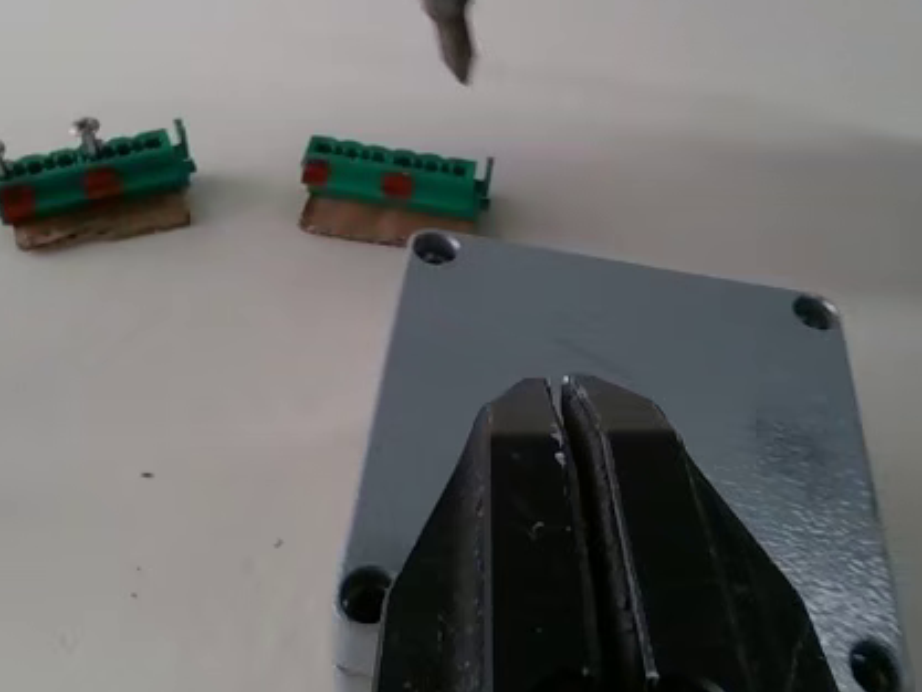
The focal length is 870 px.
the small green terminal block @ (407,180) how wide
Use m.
0.015 metres
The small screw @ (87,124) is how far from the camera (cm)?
20.9 centimetres
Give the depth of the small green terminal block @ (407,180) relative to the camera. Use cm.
22.6 centimetres
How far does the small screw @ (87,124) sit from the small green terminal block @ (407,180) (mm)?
79 millimetres
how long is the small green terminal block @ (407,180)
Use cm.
4.8 centimetres
